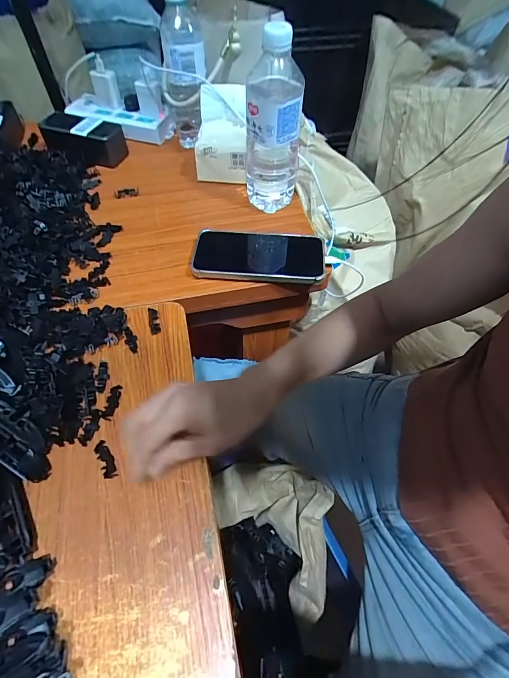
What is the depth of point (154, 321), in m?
0.41
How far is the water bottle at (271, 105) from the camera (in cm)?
46.5
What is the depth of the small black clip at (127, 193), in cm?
55.3
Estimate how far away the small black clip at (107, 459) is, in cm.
32.7
